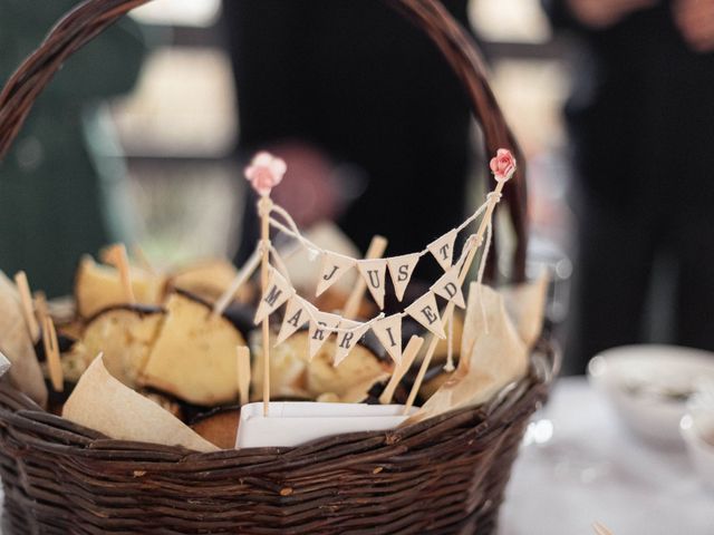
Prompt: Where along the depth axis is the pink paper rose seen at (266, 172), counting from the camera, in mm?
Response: Estimated at 599 mm.

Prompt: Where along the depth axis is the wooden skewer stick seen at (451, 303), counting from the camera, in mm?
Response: Estimated at 619 mm.

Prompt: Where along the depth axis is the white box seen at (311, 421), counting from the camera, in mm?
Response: Estimated at 598 mm.

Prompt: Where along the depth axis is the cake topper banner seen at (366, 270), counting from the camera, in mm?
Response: Estimated at 612 mm.

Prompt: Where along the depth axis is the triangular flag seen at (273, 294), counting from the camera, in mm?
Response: Estimated at 603 mm.

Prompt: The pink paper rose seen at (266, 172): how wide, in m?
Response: That'd be about 0.02 m.

